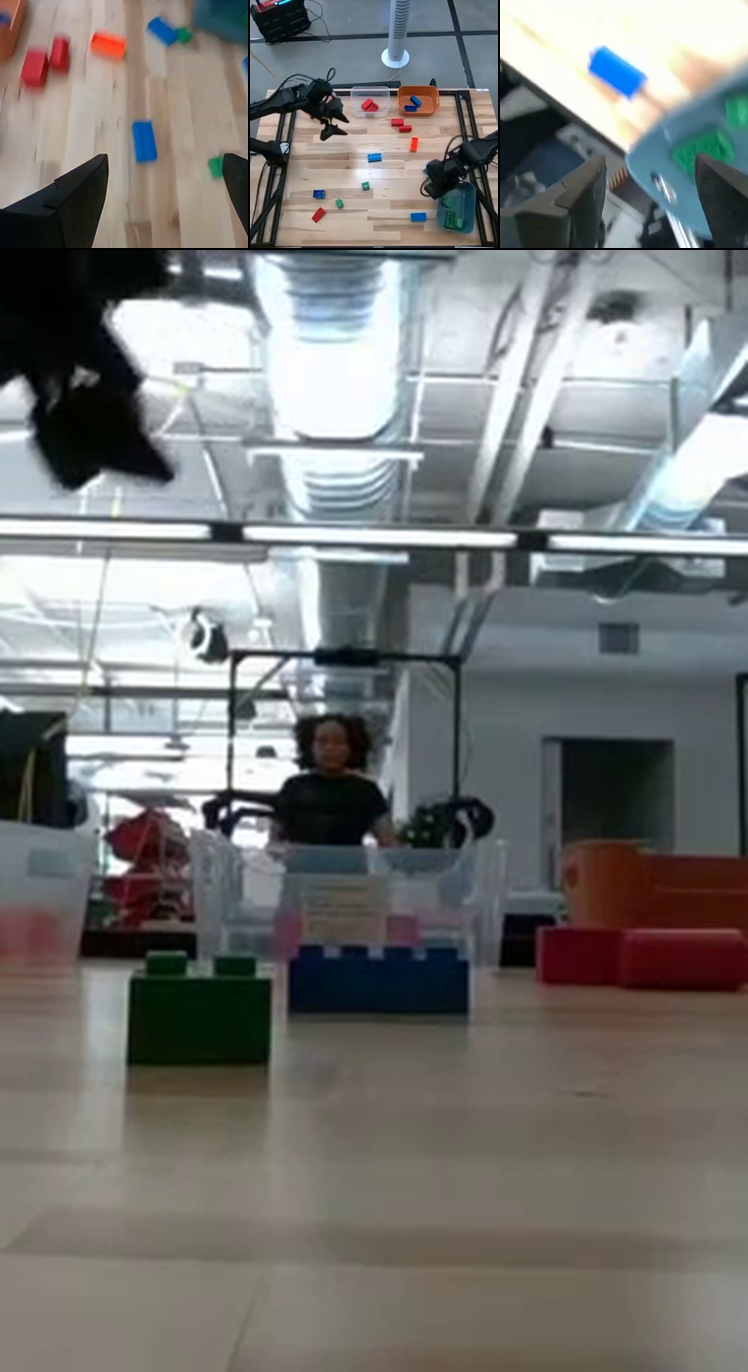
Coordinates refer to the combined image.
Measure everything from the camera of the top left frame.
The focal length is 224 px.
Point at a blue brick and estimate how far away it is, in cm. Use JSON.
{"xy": [144, 140], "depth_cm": 35.5}
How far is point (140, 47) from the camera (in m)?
0.46
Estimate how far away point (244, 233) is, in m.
0.35
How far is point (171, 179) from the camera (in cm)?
35.7
